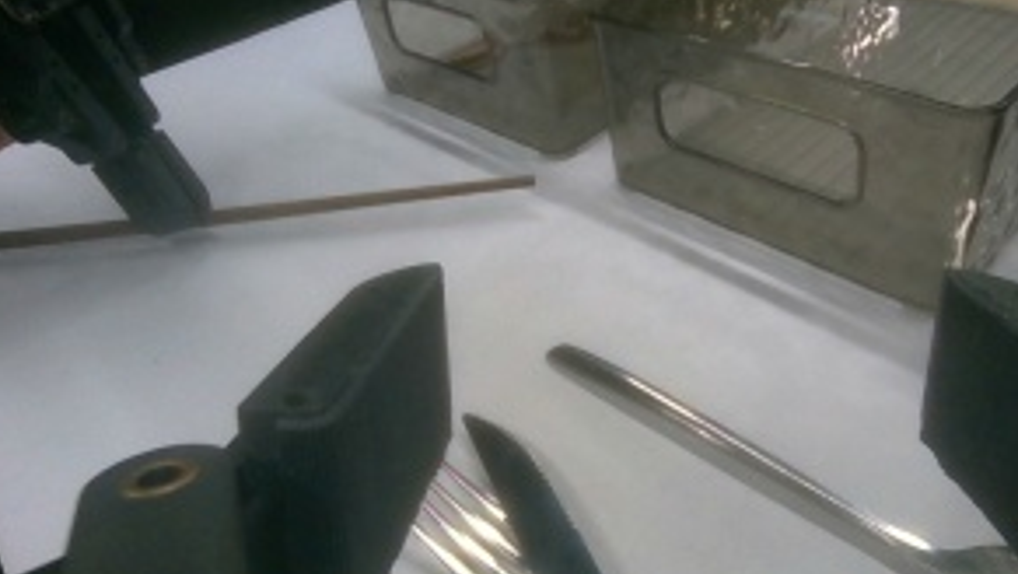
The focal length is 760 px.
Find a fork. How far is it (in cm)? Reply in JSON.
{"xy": [463, 533], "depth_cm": 20.6}
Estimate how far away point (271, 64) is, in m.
0.480
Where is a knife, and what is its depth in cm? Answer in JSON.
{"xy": [554, 551], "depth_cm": 18.9}
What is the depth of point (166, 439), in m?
0.246
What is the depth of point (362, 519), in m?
0.070
